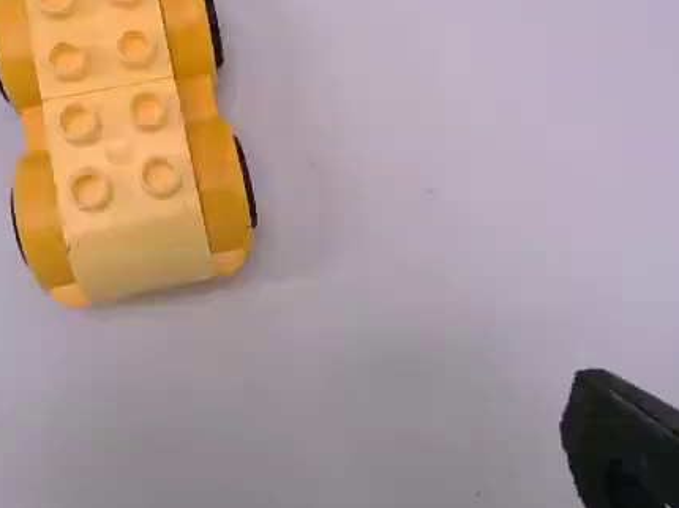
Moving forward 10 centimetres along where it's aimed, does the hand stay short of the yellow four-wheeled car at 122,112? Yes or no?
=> no
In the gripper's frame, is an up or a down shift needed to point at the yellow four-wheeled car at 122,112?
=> up
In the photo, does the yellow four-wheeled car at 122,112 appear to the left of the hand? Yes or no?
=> yes
